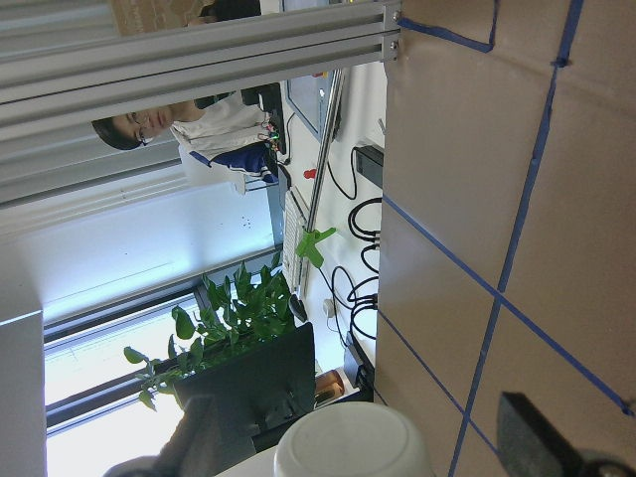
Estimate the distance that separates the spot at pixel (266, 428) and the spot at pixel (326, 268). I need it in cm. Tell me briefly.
The spot at pixel (266, 428) and the spot at pixel (326, 268) are 43.2 cm apart.

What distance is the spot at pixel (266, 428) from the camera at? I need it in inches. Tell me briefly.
From the viewpoint of this photo, the spot at pixel (266, 428) is 45.6 in away.

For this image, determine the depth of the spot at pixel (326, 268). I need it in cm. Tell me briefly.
The camera sees the spot at pixel (326, 268) at a depth of 124.4 cm.

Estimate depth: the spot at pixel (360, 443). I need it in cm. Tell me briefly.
From the lens, the spot at pixel (360, 443) is about 17.1 cm away.

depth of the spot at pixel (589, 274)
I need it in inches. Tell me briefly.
Looking through the camera, the spot at pixel (589, 274) is about 15.5 in away.

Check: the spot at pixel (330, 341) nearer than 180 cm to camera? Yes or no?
Yes

